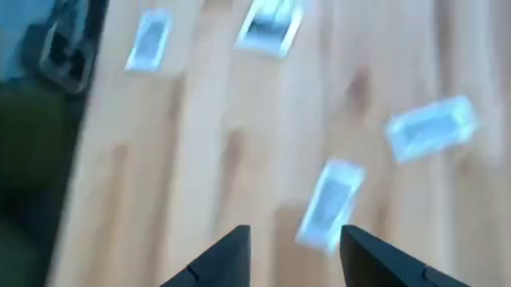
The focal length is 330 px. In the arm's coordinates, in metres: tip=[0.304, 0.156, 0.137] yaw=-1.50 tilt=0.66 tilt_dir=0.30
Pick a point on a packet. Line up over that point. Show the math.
Packet: at (329, 204)
Where the gripper would land: (317, 258)
Offset right in the picture ≈ 0.010 m
Offset up in the picture ≈ 0.040 m
Picture right, in the arm's axes = (cos(yaw), sin(yaw)) = (cos(-1.50), sin(-1.50)) = (0.071, -0.997)
Picture up, in the arm's axes = (-sin(yaw), cos(yaw)) = (0.997, 0.071)
Move = offset right · picture right + offset up · picture up = 0.010 · (0.071, -0.997) + 0.040 · (0.997, 0.071) = (0.041, -0.007) m
New position = tip + move = (0.304, 0.156) + (0.041, -0.007) = (0.345, 0.149) m
Length of the move = √(0.041² + (-0.007)²) = 0.042 m
Lined up before the move (within 0.02 m)? 0.042 ≥ 0.02, so no
